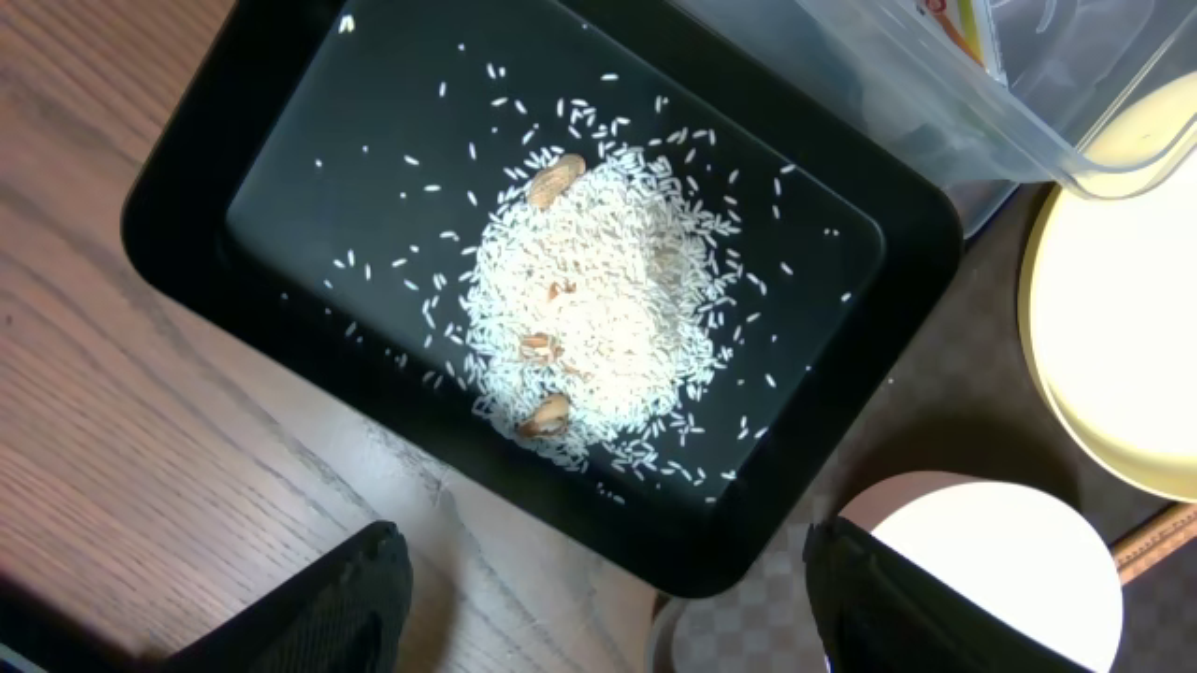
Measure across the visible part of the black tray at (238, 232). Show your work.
Physical size: about 26.8 cm
Edge pixels: (223, 32), (855, 412)
Size in the image = sqrt((855 - 223)^2 + (412 - 32)^2) = 737 px
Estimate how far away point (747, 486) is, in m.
0.27
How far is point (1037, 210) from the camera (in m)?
0.26
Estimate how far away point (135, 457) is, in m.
0.27
